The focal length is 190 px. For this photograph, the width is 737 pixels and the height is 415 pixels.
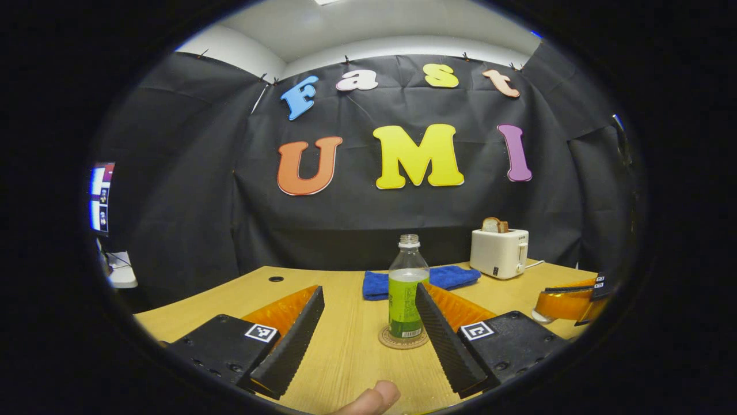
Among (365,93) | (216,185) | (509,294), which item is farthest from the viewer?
(365,93)

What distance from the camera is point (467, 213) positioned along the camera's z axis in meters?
0.60

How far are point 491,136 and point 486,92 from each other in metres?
0.34

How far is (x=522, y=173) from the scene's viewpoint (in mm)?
549

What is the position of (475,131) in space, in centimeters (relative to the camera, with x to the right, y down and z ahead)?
(46.4, -39.1, 63.0)

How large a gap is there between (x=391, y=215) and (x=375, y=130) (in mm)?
388

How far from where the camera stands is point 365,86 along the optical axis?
0.71 m

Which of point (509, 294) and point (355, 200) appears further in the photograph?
point (355, 200)

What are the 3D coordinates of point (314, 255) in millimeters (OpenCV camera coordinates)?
(-202, 188, 658)

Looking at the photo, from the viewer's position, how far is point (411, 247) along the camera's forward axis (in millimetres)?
227

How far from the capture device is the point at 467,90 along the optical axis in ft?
2.14

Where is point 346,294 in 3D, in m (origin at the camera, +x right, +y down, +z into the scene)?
(-0.054, 0.242, 0.424)

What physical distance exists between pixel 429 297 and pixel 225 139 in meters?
0.98

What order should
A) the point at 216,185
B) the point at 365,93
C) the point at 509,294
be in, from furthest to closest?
the point at 365,93
the point at 216,185
the point at 509,294

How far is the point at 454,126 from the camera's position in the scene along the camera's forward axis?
2.095 ft

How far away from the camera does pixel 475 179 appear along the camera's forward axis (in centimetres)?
61.2

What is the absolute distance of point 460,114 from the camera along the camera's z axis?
25.31 inches

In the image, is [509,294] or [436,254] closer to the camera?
[509,294]

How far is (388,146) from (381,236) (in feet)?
1.25

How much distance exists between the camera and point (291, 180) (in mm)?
690

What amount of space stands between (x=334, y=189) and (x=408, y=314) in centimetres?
55.1

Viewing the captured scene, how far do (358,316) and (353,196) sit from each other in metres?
0.46
